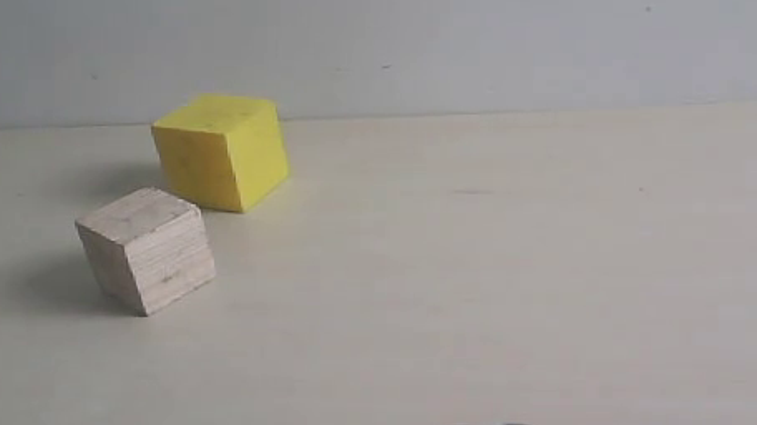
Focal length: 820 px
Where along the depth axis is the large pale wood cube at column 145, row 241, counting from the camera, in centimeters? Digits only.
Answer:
45.6
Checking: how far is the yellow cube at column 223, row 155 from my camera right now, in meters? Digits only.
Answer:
0.547
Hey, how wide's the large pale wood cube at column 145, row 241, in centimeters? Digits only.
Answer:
7.2
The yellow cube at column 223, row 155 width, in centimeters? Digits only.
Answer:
8.2
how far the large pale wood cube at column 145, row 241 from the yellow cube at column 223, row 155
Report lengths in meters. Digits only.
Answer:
0.110
